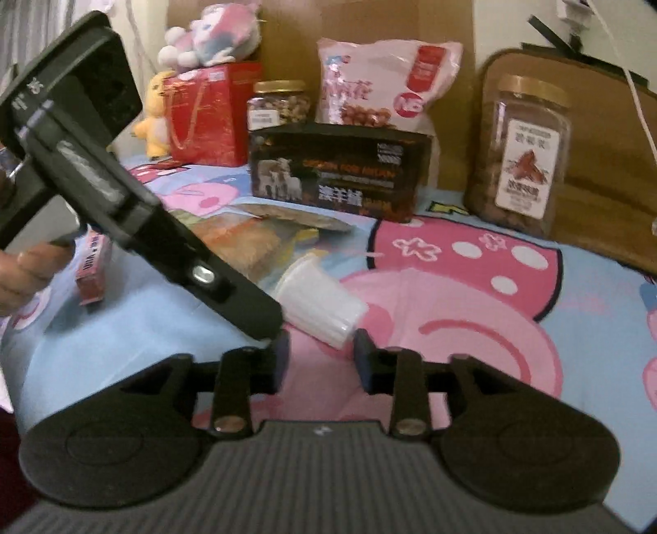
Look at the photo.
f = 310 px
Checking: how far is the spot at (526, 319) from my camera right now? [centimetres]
Estimated at 17.3 cm.
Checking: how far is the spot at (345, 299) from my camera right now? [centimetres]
14.8 cm.
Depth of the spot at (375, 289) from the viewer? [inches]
Somewhere near 8.2 in.
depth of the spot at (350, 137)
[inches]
That's 11.0 in.
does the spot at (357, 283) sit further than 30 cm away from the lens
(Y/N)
N
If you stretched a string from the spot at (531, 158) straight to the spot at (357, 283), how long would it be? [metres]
I get 0.225 m.
